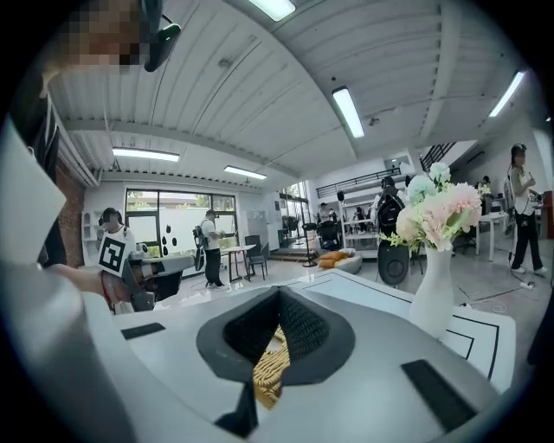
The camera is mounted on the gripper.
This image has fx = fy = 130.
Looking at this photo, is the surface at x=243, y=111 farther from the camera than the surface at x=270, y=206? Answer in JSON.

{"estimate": false}

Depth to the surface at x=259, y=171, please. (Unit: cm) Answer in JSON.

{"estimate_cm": 378}

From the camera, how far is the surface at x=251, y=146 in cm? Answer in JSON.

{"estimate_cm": 261}

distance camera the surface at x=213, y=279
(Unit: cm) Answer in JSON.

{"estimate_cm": 237}

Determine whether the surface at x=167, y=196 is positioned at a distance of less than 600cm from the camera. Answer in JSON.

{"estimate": true}

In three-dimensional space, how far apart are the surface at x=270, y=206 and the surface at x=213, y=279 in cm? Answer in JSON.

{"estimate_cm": 349}

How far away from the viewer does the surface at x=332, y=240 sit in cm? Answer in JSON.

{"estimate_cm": 361}

